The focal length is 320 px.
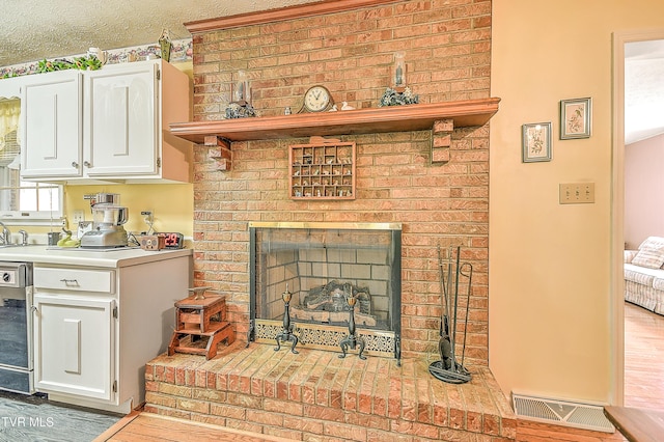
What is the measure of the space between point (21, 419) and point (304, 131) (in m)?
2.29

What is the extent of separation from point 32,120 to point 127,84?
81 centimetres

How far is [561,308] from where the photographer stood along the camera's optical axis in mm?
1797

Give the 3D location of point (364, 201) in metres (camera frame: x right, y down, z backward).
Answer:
(0.21, -0.12, -2.00)

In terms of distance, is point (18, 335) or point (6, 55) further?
point (6, 55)

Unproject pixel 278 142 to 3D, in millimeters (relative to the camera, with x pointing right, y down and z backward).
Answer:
(-358, -524, -2129)

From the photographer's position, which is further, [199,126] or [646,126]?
[646,126]

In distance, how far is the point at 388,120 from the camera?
1.72m

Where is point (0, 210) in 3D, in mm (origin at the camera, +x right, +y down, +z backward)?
(-2863, -94, -2748)

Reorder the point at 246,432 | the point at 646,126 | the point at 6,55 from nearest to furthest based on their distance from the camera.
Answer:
1. the point at 246,432
2. the point at 6,55
3. the point at 646,126

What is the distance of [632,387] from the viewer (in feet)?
6.87

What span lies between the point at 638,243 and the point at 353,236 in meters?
5.96

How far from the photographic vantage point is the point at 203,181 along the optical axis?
2270mm

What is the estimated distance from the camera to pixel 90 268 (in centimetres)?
175

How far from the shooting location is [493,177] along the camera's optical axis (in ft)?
6.06

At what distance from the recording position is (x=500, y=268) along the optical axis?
1.85 metres

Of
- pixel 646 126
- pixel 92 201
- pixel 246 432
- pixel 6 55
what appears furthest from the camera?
pixel 646 126

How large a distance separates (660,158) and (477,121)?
5.35m

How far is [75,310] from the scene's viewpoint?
5.89 feet

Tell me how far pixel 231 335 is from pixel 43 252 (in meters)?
1.30

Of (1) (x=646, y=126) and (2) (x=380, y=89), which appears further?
(1) (x=646, y=126)

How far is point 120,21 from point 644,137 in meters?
7.25

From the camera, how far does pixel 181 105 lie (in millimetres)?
2240
